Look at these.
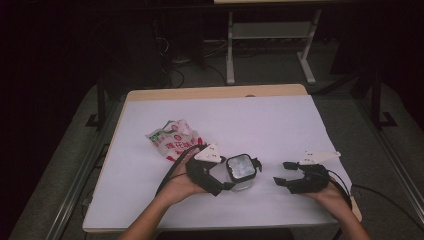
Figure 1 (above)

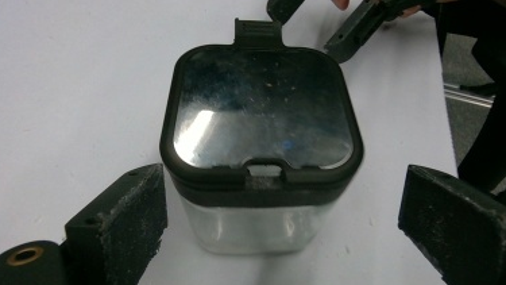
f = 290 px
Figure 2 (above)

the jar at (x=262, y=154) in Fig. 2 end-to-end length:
114 mm
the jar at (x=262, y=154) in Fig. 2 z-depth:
99 mm
